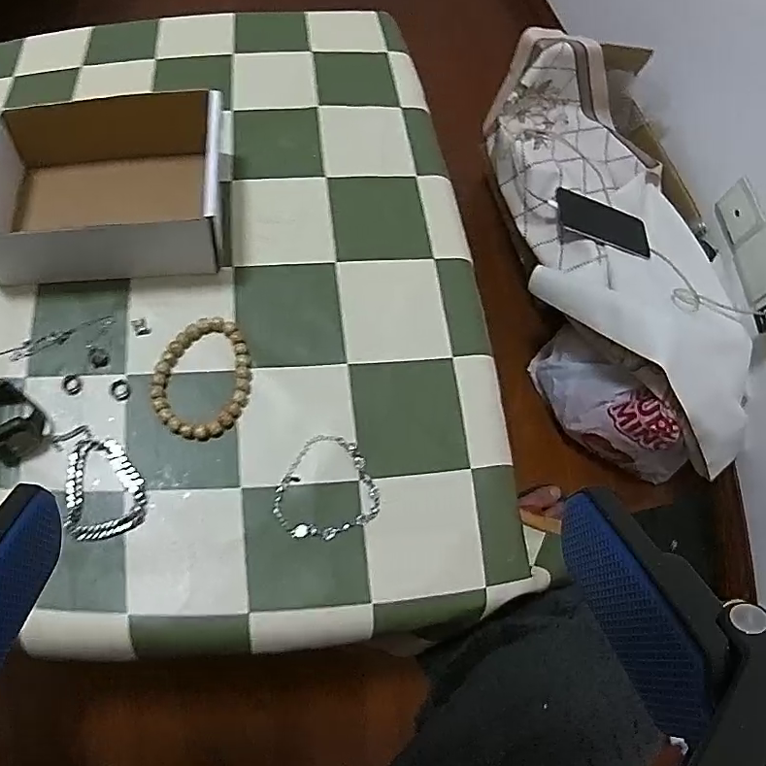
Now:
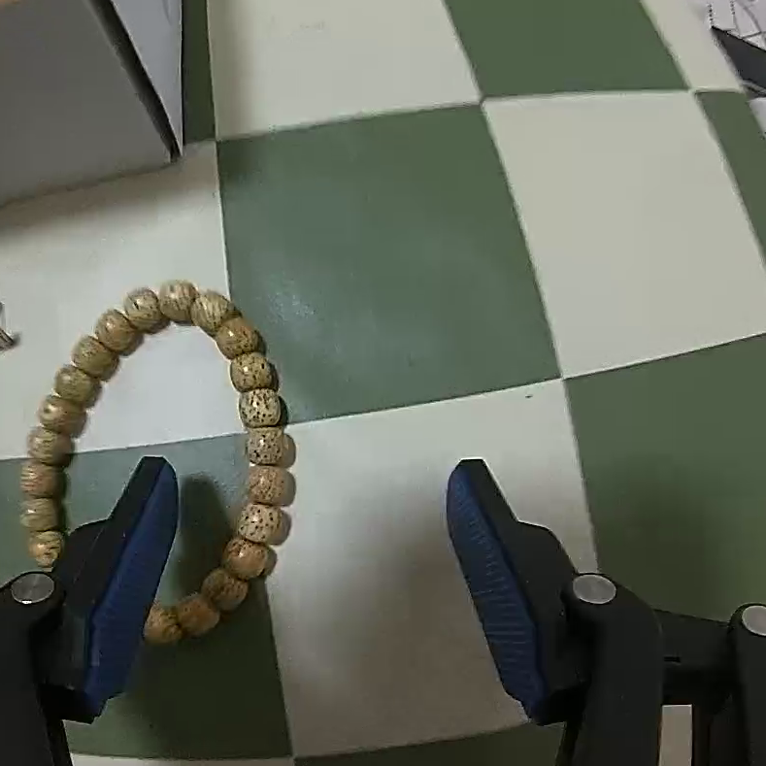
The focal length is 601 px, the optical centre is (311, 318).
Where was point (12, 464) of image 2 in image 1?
[144, 376]
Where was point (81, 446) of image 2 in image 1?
[173, 370]
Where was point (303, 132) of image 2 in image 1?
[266, 267]
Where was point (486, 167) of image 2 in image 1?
[333, 288]
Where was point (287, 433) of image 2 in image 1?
[250, 371]
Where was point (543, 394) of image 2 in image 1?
[340, 368]
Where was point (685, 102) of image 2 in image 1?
[430, 264]
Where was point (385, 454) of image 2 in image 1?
[283, 382]
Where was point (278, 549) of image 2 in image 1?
[243, 410]
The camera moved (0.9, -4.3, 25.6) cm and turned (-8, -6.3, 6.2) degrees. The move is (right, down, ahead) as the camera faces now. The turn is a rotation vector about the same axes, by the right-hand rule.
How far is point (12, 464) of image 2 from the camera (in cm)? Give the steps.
Same point in image 1: (144, 376)
Lens distortion: too large to triangulate
Depth ≈ 13.2 cm
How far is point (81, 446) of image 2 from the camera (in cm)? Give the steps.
Same point in image 1: (173, 370)
Lens distortion: too large to triangulate
Depth ≈ 13.2 cm
